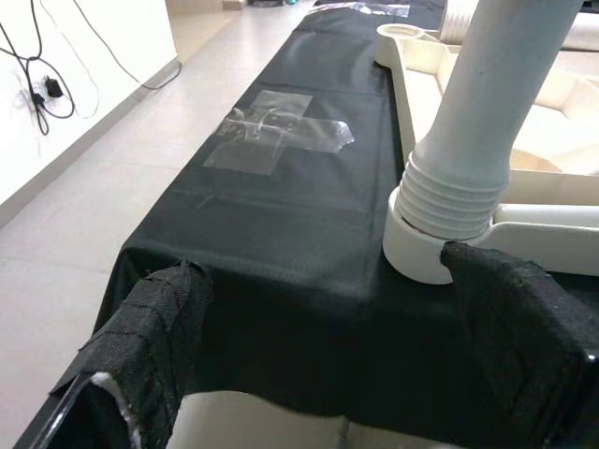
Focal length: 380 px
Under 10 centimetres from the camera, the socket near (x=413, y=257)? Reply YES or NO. NO
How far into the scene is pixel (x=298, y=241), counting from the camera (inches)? 8.2 inches
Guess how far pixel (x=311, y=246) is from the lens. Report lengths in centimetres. 20.6 centimetres
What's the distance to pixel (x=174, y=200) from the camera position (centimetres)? 23.7 centimetres
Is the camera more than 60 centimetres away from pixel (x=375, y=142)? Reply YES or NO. NO
